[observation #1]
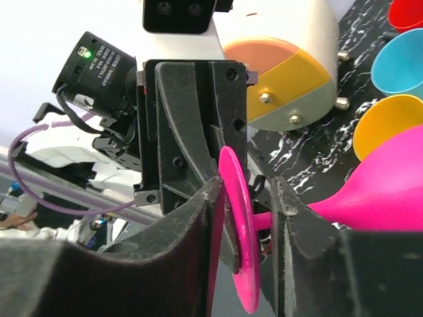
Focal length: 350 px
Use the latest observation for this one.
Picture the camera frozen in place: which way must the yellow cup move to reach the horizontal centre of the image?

left

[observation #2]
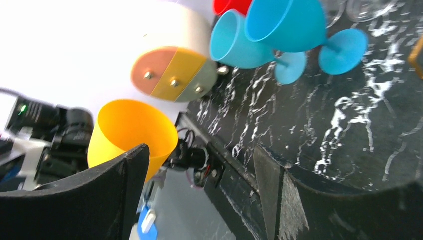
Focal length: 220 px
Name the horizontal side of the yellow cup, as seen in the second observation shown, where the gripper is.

right

